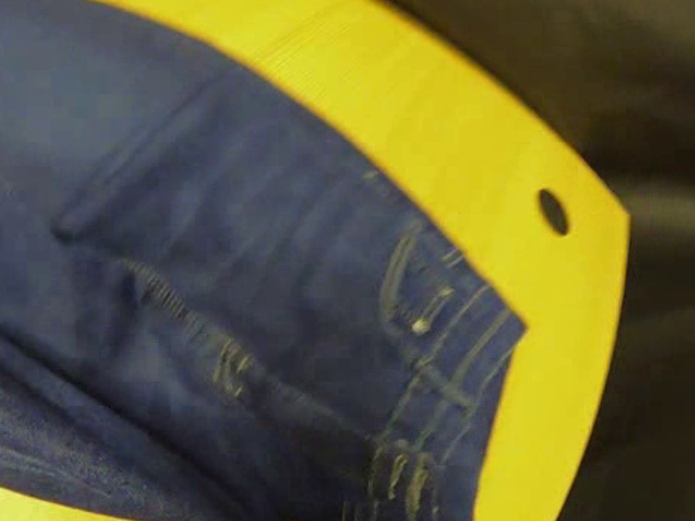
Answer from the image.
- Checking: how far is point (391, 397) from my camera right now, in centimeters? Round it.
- 25 cm
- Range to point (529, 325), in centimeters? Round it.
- 33 cm
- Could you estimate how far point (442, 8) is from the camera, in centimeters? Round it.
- 37 cm
